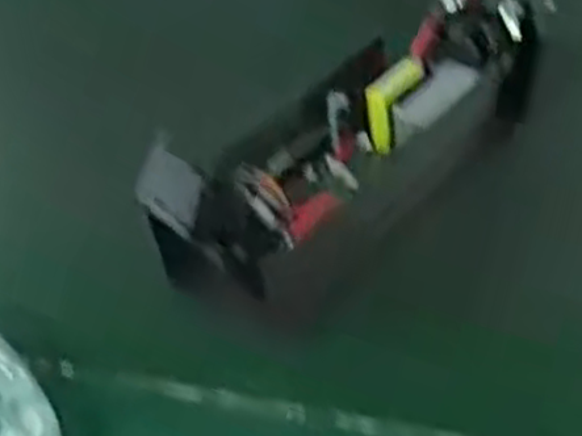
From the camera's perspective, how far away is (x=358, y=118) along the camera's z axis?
0.696 meters

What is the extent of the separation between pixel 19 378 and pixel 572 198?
563 millimetres

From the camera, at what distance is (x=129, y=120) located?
1490 mm

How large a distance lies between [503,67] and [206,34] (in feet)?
2.745

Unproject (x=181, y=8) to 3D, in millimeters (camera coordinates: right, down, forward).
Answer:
(-158, -305, 1412)

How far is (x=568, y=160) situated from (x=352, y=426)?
0.459m

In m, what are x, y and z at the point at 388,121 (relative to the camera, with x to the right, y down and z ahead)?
(0.067, -0.066, 0.649)

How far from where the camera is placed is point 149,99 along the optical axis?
1.480 meters

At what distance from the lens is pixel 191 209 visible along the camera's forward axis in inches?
21.24

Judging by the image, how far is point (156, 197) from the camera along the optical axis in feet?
1.751

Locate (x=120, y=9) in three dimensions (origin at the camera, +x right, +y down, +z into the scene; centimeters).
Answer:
(-25.1, -30.7, 143.7)

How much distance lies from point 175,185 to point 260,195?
0.164 feet

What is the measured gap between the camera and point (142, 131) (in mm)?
1483

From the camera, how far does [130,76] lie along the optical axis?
1467mm

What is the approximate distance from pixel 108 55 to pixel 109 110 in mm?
86

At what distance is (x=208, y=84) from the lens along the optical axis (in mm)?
1455

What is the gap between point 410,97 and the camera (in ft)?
2.144

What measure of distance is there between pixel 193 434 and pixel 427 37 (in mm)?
357
